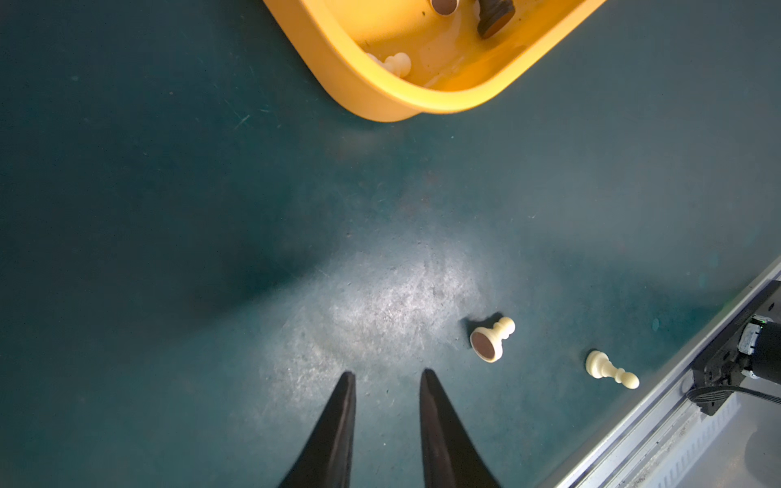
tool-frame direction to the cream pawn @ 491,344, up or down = down
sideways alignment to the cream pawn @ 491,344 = right 6.7 centimetres
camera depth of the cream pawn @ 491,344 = 17.5 centimetres
